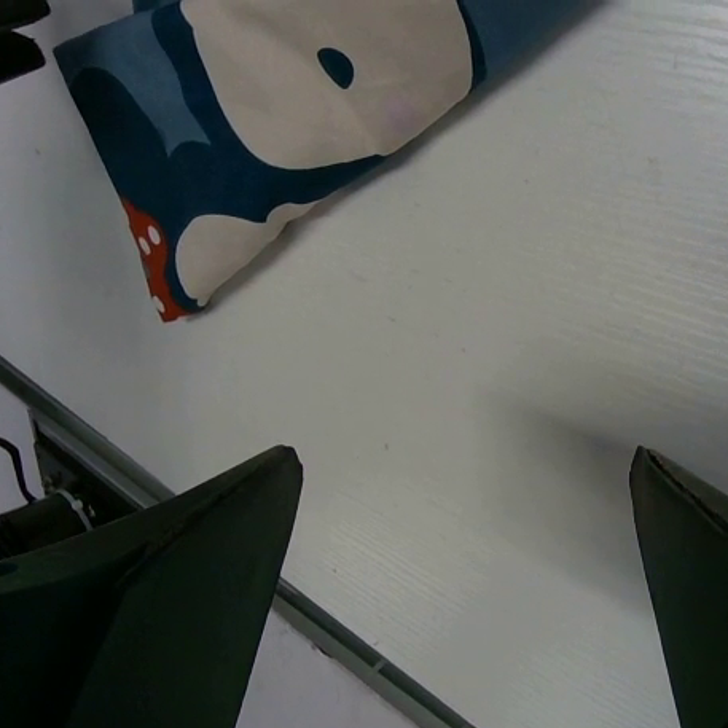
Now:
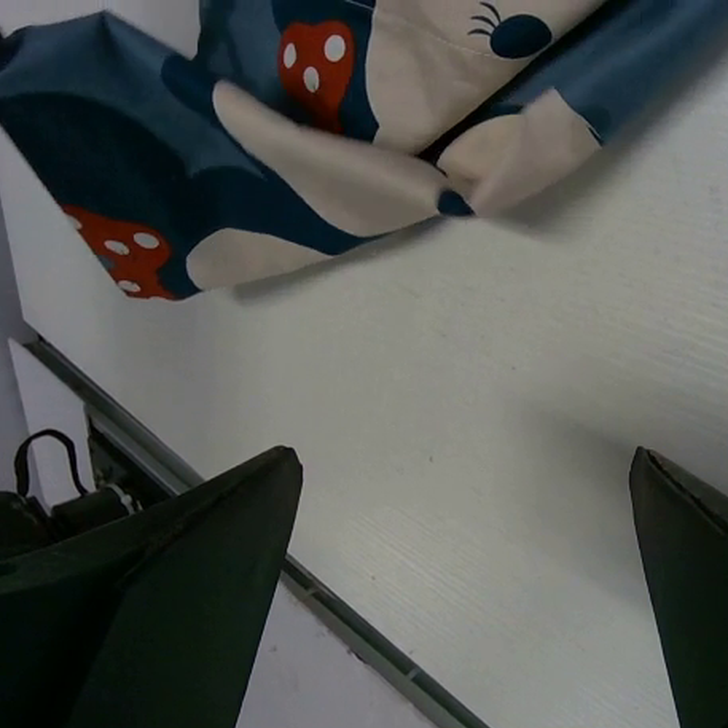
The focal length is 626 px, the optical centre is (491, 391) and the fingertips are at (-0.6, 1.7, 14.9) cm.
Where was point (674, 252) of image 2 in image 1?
[616, 225]
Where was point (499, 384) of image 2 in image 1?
[451, 368]
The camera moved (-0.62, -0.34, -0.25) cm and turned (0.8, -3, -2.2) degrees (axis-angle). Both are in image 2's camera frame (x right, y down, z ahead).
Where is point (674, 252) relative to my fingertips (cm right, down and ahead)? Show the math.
Match in image 1: (616, 225)
Lens distortion: small
With the camera's turn undone = (616, 225) rotated by (-0.8, 3, 2.2) degrees = (656, 238)
Shift in x = 656 − 674 = -18 px
Pixels from centre = 656 − 491 = 165 px
Depth = (focal length × move right − pixels from centre × move ahead) / shift = (626 × (-0.62) − 165 × (-0.25)) / (-18) = (-388.12 − (-41.25)) / (-18) = -346.87 / (-18) = 19.3 cm
Right of the camera = (x − centre x) × depth / focal length = (674 − 491) × 19.3 / 626 = 5.6 cm
Down from the camera = (y − centre y) × depth / focal length = (252 − 391) × 19.3 / 626 = -4.3 cm
Offset = (right, down, depth) − fingertips = (5.6, -4.3, 19.3) − (-0.6, 1.7, 14.9) = (6.2, -6.0, 4.4) cm
Between the fingers? no
